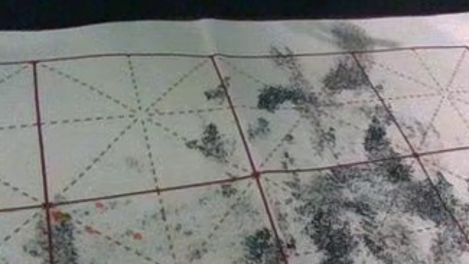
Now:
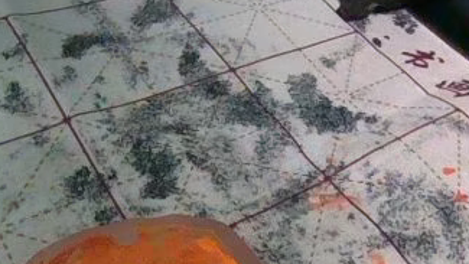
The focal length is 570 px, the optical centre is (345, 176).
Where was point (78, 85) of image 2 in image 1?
[270, 140]
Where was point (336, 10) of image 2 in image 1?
out of view
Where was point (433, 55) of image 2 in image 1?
out of view
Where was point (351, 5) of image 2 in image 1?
out of view
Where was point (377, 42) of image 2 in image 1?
out of view
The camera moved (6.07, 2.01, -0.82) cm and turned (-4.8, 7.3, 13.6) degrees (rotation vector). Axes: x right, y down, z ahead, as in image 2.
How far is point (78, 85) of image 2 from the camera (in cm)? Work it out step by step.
Same point in image 1: (270, 140)
Lens distortion: small
Without the rotation = (270, 140) rotated by (4.8, -7.3, -13.6) degrees = (182, 119)
Parallax in x = 182 − 78 = 104 px
Pixels from centre = 182 − 345 = -163 px
Depth = (focal length × move right − pixels from centre × move ahead) / parallax = (570 × 6.07 − (-163) × (-0.82)) / 104 = (3459.9 − 133.66) / 104 = 3326.24 / 104 = 32.0 cm
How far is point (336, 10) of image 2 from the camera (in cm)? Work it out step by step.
Same point in image 1: out of view, so can't triangulate
Estimated depth ≈ 40.5 cm
